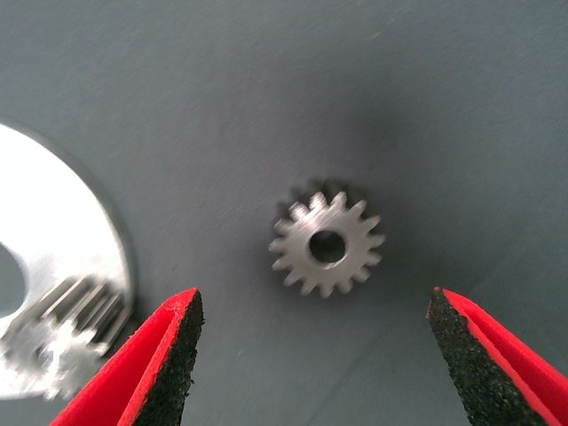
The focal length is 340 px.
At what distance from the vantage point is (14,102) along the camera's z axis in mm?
126

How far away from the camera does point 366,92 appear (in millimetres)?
129

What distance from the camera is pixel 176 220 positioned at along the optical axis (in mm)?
143

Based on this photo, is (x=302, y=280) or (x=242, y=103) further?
(x=302, y=280)

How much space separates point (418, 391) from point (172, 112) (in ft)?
0.594

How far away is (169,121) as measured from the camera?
13.0 centimetres

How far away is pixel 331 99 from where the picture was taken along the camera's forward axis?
0.426 feet

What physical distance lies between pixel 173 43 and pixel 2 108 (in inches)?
2.74

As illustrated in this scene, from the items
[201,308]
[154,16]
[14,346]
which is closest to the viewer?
[201,308]

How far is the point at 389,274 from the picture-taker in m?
0.156

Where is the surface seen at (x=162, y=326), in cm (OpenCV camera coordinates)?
(-2.9, 2.5, 8.1)

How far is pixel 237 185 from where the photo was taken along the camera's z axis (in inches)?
5.47

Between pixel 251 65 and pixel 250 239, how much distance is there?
6.8cm

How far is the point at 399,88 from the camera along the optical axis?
0.424 ft

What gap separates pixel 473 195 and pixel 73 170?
16.5cm

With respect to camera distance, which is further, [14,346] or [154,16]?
[14,346]

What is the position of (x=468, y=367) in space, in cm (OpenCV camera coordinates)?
(4.2, 3.5, 7.9)

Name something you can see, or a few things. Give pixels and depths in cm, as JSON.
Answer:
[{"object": "loose gear", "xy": [327, 246], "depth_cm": 14.5}]
